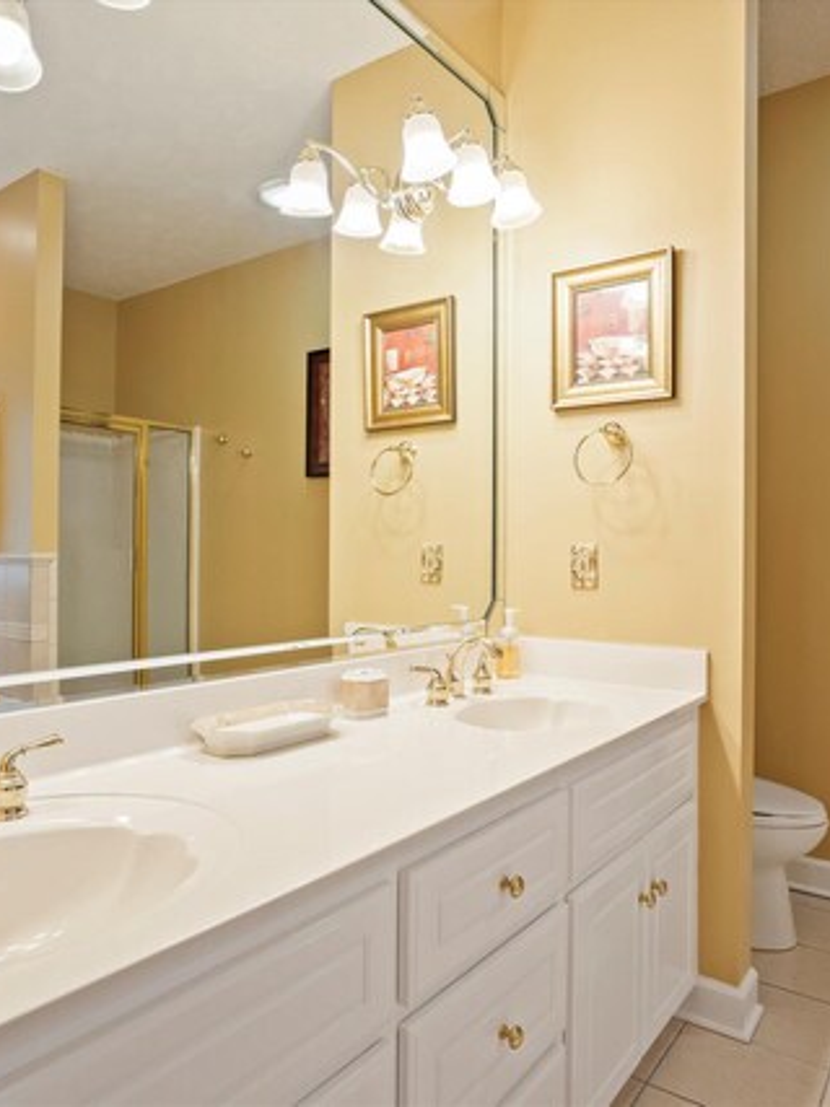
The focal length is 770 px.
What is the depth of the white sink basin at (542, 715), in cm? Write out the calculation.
Edges: (455, 714), (610, 714)
Real size ≈ 36.4 cm
Size in pixels = 610 - 455 = 155 px
Distance = focal length · real size / size in pixels = 770 · 36.4 / 155 = 180.8 cm
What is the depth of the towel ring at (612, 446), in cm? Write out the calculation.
Edges: (607, 420), (607, 484)
Real size ≈ 16.4 cm
Size in pixels = 484 - 420 = 64 px
Distance = focal length · real size / size in pixels = 770 · 16.4 / 64 = 197.3 cm
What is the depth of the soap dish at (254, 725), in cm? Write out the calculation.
Edges: (198, 743), (333, 716)
Real size ≈ 23.4 cm
Size in pixels = √((333 - 198)² + (743 - 716)²) = 138 px
Distance = focal length · real size / size in pixels = 770 · 23.4 / 138 = 130.6 cm
